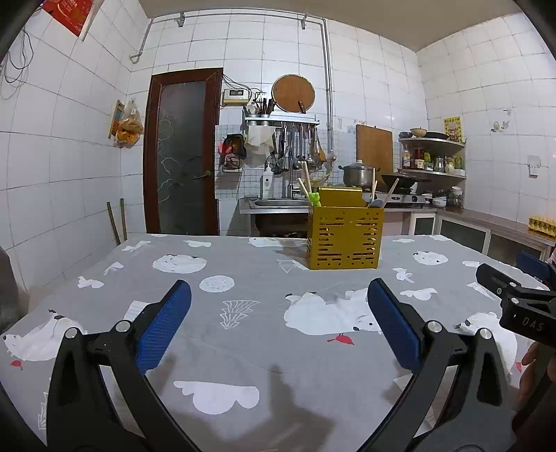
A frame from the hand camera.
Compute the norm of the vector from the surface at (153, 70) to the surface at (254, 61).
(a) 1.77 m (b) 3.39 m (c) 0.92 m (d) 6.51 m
c
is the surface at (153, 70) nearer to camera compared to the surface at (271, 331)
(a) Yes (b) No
b
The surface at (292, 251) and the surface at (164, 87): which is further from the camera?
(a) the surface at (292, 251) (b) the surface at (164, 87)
b
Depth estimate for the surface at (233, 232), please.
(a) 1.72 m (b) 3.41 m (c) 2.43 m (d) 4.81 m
a
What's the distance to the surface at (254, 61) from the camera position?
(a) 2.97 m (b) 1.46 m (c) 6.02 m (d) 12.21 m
b
